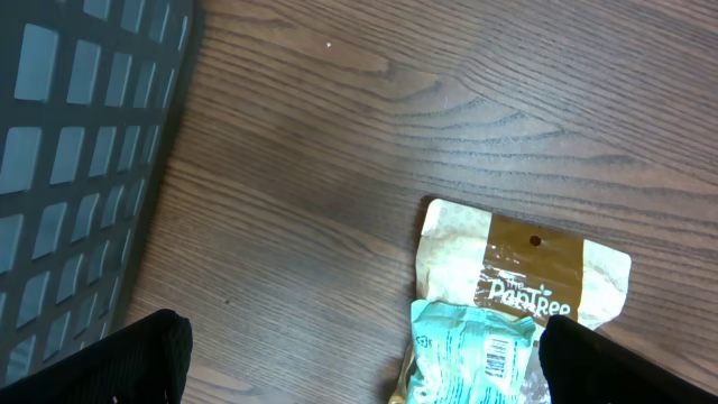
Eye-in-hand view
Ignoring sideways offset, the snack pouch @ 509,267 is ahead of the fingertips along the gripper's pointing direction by 129 mm.
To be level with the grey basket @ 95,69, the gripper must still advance 91 mm.
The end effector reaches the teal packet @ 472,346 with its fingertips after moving 74 mm to the right, 115 mm down and 101 mm forward.
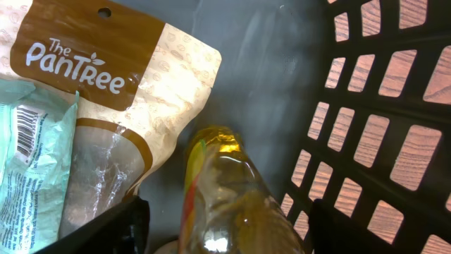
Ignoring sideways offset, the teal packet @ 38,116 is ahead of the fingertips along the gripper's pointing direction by 35 mm.
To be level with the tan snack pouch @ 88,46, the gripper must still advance 66 mm.
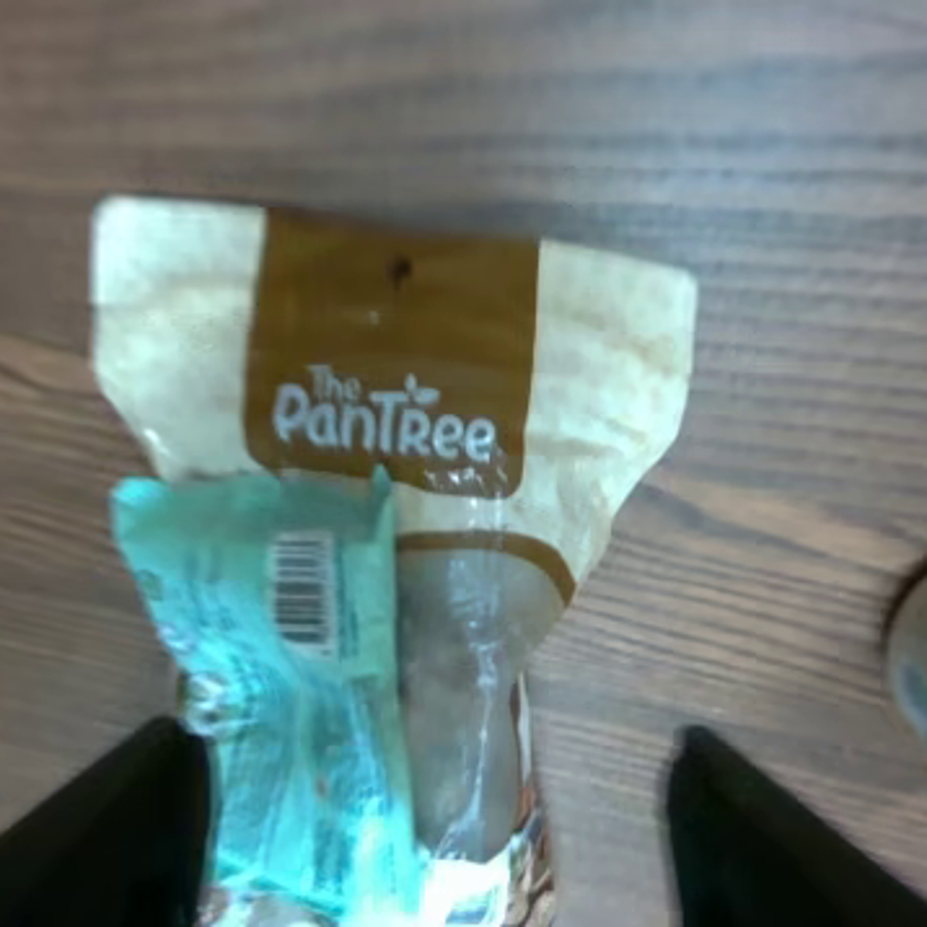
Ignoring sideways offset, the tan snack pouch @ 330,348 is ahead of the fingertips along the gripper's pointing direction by 125 mm.
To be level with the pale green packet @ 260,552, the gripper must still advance 101 mm.
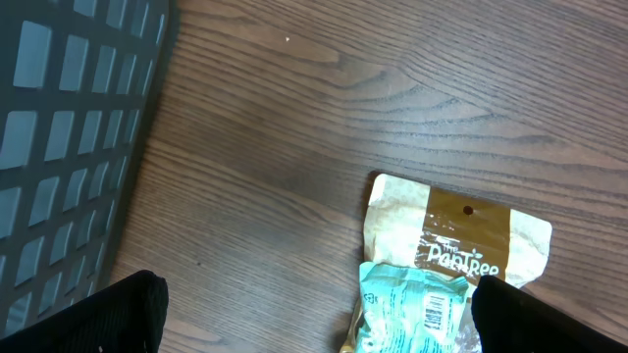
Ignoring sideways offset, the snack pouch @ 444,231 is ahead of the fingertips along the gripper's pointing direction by 130 mm.
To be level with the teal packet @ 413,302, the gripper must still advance 101 mm.
